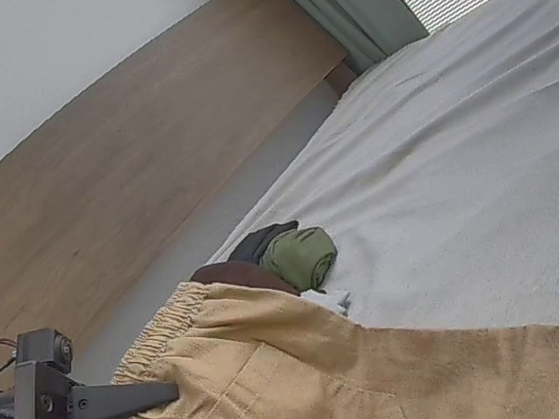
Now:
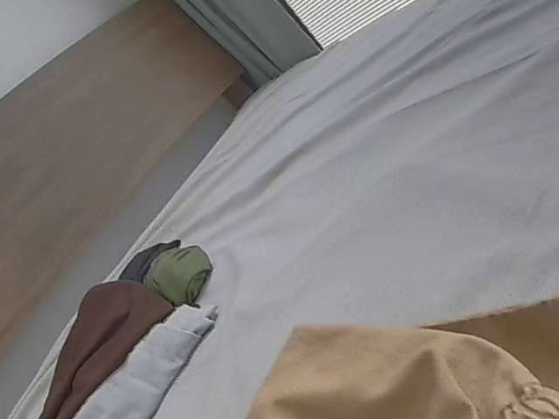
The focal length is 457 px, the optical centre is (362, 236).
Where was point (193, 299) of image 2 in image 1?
[319, 285]
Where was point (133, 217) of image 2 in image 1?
[236, 198]
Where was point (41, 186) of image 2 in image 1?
[143, 164]
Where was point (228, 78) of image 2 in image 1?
[330, 61]
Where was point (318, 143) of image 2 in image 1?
[452, 121]
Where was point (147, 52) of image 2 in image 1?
[250, 33]
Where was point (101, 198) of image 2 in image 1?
[204, 178]
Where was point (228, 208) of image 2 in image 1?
[348, 189]
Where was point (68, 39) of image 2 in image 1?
[170, 19]
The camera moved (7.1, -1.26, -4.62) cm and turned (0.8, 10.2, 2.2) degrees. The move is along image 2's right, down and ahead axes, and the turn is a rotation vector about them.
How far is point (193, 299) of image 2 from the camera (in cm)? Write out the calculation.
Same point in image 1: (319, 285)
Lens distortion: too large to triangulate
Depth: about 55.6 cm
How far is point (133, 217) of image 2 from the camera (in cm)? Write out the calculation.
Same point in image 1: (236, 198)
Lens distortion: too large to triangulate
Depth: about 108.0 cm
